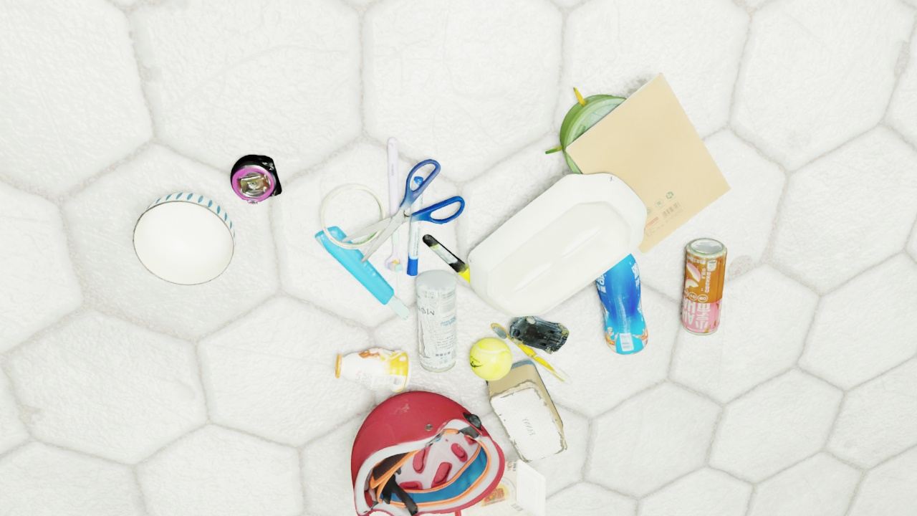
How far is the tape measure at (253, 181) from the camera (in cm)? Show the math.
Opposite edges: (230, 183), (280, 183)
Actual size ≈ 6.2 cm
Size in pixels = 280 - 230 = 50 px
Focal length ≈ 660 px
Distance = focal length × actual size / size in pixels = 660 × 6.2 / 50 = 81.8 cm
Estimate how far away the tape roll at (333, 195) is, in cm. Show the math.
Opposite edges: (319, 216), (385, 216)
Actual size ≈ 8.7 cm
Size in pixels = 385 - 319 = 66 px
Distance = focal length × actual size / size in pixels = 660 × 8.7 / 66 = 87.0 cm
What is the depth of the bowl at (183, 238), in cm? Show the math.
Opposite edges: (132, 240), (234, 240)
Actual size ≈ 12.8 cm
Size in pixels = 234 - 132 = 102 px
Distance = focal length × actual size / size in pixels = 660 × 12.8 / 102 = 82.8 cm
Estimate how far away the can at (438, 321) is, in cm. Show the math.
Opposite edges: (436, 269), (435, 372)
Actual size ≈ 14.9 cm
Size in pixels = √((436 - 435)² + (372 - 269)²) = 103 px
Distance = focal length × actual size / size in pixels = 660 × 14.9 / 103 = 95.5 cm
